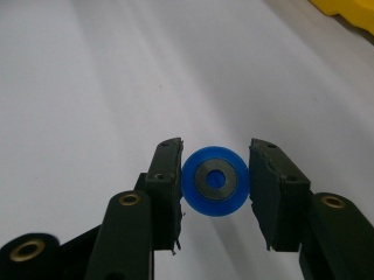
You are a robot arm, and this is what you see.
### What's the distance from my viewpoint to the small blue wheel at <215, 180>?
about 86 millimetres

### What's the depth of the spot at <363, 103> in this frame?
about 157 millimetres

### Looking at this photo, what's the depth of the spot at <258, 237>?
about 129 millimetres

